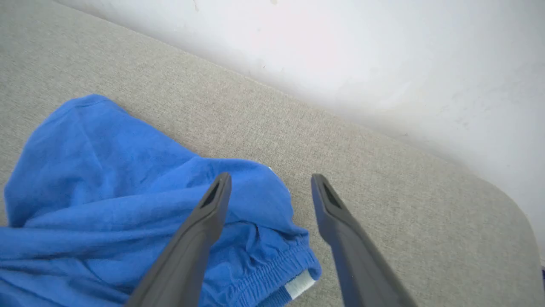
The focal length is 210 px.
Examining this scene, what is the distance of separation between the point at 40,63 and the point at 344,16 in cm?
38.2

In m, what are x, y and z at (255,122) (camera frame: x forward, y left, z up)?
(0.254, 0.019, 0.035)

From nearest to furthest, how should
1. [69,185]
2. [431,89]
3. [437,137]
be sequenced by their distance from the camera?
[69,185] < [431,89] < [437,137]

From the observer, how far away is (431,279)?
20.6cm

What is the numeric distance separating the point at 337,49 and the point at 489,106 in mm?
199

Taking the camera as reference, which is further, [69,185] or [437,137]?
[437,137]

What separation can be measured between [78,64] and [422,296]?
47.2cm

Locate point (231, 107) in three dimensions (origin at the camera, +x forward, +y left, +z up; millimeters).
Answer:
(260, 50, 55)

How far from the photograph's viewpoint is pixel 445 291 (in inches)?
8.02

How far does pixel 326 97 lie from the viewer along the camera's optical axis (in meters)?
0.33

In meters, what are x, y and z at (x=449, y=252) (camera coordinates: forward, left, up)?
(0.224, -0.198, -0.112)

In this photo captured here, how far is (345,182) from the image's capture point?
236 millimetres

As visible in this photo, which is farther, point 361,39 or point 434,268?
point 361,39

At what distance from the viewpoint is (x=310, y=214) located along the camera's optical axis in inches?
8.36

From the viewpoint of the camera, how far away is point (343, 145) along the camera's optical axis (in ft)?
0.85

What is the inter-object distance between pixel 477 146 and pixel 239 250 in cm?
36.3

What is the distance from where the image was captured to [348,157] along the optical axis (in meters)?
0.25

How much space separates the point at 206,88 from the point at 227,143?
83mm

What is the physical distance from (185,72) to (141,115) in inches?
3.22

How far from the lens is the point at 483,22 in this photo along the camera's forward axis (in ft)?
0.65

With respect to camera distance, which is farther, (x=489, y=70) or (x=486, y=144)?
(x=486, y=144)

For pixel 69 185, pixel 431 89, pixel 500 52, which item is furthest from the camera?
pixel 431 89

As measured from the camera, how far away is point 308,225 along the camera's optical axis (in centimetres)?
20.4
